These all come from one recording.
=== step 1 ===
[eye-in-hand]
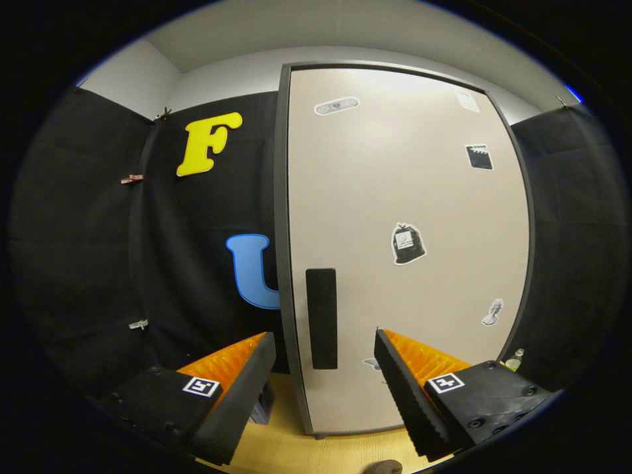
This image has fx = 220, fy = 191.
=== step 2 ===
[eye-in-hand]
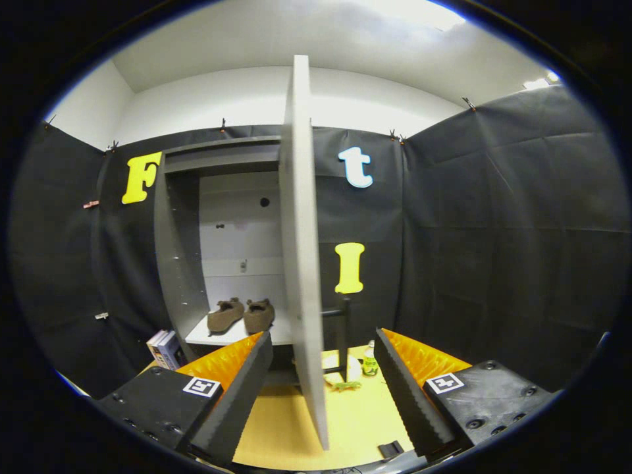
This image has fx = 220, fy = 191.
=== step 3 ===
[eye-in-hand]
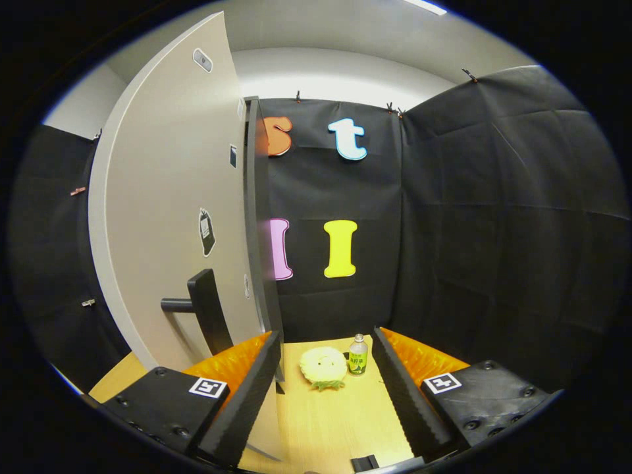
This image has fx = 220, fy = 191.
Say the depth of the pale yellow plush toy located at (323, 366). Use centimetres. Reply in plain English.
The distance from the camera to the pale yellow plush toy located at (323, 366) is 58.8 centimeters.
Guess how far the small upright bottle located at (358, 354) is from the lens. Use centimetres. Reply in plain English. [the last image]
The scene depth at the small upright bottle located at (358, 354) is 58.4 centimeters.
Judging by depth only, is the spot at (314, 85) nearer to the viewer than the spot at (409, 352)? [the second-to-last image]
no
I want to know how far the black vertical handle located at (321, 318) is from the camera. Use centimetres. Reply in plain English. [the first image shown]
Relative to the camera, the black vertical handle located at (321, 318) sits at a depth of 23.4 centimeters.
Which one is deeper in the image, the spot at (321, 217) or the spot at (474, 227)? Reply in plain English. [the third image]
Of the spot at (474, 227) and the spot at (321, 217), the one farther from the camera is the spot at (321, 217).
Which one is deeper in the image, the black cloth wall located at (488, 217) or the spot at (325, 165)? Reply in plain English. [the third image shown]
Of the pair the spot at (325, 165) and the black cloth wall located at (488, 217), the one farther out is the spot at (325, 165).
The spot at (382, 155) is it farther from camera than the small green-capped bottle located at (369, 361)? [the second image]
yes
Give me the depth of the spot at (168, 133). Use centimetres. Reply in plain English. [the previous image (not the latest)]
The scene depth at the spot at (168, 133) is 87.1 centimeters.
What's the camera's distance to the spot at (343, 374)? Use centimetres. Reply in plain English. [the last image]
The range from the camera to the spot at (343, 374) is 56.9 centimeters.
